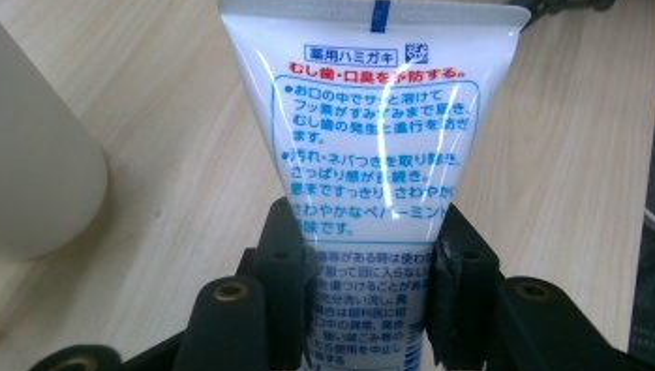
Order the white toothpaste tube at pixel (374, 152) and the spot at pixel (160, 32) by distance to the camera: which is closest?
The white toothpaste tube at pixel (374, 152).

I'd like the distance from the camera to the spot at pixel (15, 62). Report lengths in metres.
0.119 m.

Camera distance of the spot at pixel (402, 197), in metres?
0.083 m.

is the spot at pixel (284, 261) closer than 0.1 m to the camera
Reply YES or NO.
YES.

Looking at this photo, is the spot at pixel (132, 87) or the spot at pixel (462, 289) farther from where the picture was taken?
The spot at pixel (132, 87).

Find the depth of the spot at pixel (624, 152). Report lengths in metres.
0.241 m.

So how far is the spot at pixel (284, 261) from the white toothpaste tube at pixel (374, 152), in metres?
0.028 m.

